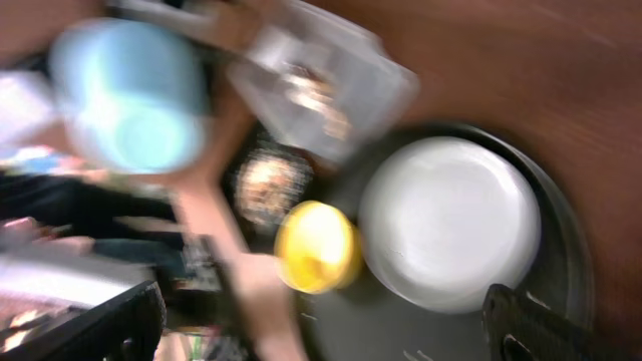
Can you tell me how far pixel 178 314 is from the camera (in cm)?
51.4

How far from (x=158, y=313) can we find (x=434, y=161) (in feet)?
1.22

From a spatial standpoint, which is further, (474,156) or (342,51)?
(342,51)

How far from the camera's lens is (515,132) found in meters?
0.36

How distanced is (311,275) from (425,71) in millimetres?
343

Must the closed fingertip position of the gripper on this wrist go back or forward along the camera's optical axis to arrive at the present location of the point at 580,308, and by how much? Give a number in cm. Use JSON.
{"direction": "forward", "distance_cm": 16.9}

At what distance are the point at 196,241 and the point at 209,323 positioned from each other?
269 mm

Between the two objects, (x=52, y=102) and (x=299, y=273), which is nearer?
(x=52, y=102)

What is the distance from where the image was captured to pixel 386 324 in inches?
15.20

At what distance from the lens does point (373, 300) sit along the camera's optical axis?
0.41 meters

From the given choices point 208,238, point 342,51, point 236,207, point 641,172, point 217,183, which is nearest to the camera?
point 641,172

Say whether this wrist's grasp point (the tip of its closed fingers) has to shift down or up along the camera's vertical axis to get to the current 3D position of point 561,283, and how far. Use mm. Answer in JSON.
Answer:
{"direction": "down", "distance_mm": 57}

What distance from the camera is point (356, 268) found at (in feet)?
1.41

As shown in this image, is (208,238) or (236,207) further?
(208,238)

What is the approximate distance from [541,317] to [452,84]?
421mm

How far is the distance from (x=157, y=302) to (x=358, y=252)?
35.5 cm

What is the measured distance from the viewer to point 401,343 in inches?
14.40

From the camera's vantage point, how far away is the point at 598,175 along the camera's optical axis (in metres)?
0.30

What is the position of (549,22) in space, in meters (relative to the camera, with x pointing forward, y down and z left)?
(0.377, -0.184, -0.270)

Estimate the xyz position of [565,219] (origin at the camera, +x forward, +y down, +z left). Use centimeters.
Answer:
(28.7, 3.5, -22.0)

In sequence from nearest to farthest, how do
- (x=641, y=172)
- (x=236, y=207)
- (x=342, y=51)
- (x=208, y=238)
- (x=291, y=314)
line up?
(x=641, y=172)
(x=291, y=314)
(x=342, y=51)
(x=236, y=207)
(x=208, y=238)

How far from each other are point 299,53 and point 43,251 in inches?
21.74

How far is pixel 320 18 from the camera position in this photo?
577 millimetres

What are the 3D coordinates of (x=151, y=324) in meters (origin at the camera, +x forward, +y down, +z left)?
(0.089, 0.040, 0.046)

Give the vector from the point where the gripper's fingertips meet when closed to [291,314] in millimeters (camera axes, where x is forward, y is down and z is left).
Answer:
(408, 174, 41)

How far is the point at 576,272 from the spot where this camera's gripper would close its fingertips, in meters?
0.29

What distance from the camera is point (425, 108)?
456mm
